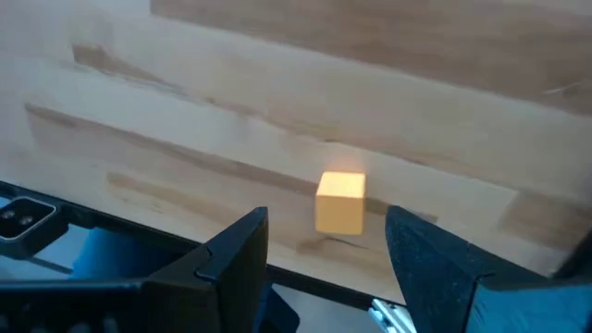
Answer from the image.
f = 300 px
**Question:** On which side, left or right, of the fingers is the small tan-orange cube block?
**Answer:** right

